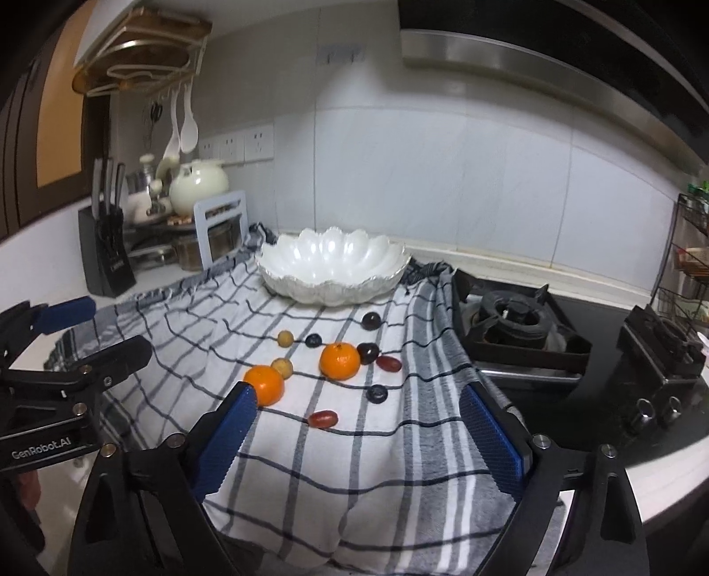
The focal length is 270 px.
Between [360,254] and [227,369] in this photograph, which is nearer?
[227,369]

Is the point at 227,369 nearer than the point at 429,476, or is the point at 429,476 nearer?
the point at 429,476

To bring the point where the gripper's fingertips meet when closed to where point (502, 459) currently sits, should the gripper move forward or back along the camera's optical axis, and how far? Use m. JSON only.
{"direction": "back", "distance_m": 0.061}

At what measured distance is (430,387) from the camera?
0.945 feet

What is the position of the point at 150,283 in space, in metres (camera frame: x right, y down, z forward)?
(-0.507, -0.053, 0.524)

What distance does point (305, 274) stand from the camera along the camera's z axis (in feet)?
1.779

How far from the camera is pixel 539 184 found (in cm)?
46.2

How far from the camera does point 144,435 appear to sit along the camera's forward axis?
19.4 cm

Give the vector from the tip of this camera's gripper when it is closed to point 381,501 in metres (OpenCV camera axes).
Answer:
(0.017, 0.121, 0.048)

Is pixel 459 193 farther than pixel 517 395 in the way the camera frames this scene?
Yes

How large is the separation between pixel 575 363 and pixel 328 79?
701mm

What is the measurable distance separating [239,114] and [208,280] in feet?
1.422

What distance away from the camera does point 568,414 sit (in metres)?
0.240

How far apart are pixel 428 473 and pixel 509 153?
1.943 feet

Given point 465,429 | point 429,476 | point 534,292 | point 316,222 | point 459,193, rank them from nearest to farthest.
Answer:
point 429,476 → point 465,429 → point 534,292 → point 459,193 → point 316,222

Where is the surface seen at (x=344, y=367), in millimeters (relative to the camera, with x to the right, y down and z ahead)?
(-15, 68, 296)

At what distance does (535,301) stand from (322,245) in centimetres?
44.8

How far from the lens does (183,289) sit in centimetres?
47.5

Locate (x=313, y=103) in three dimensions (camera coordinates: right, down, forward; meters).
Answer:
(-0.101, -0.455, 0.488)

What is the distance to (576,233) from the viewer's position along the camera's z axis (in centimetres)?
48.4

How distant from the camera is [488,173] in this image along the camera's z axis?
48.7 cm

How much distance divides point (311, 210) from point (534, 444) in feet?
2.120

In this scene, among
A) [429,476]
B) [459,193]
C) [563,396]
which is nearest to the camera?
[429,476]

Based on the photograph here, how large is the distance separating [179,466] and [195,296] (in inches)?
19.30

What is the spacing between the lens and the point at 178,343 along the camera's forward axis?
34.4cm

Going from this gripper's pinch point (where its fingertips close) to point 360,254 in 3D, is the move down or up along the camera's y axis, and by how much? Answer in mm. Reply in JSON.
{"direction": "up", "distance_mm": 148}

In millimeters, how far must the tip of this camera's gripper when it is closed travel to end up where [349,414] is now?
157
